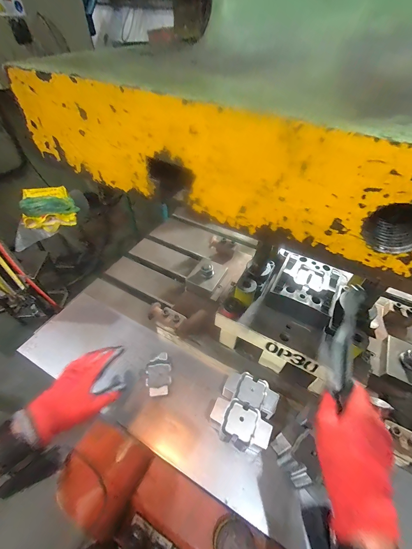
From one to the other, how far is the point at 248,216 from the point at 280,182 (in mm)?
33

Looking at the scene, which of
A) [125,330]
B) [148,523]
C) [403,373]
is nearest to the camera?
[148,523]

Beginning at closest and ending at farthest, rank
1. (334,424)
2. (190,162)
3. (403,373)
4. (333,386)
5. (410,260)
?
(410,260)
(190,162)
(334,424)
(333,386)
(403,373)

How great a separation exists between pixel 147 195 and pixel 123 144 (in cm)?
4.2

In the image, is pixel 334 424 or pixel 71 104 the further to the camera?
pixel 334 424

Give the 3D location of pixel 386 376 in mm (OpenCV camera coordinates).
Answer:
(447, 253, 608)

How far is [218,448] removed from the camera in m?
0.460

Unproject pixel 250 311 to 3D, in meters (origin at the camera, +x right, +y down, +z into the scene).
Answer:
(0.092, 0.077, 0.506)

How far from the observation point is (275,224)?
0.169m

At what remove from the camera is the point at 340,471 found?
258mm

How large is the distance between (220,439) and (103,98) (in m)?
0.538

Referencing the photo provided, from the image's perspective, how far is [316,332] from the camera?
1.567ft

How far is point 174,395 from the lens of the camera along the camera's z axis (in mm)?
517

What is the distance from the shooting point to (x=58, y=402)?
359mm

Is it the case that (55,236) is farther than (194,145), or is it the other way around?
(55,236)

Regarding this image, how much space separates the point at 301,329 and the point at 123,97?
45.9 centimetres

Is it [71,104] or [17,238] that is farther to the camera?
[17,238]

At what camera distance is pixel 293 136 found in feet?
0.427

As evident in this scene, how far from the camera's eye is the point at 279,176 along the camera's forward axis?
0.147 meters

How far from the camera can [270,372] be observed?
0.535 m

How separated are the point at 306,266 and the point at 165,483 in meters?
0.487

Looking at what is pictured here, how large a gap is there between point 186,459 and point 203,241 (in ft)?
2.061

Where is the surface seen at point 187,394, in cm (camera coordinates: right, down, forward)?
(-3.9, 25.3, 51.8)
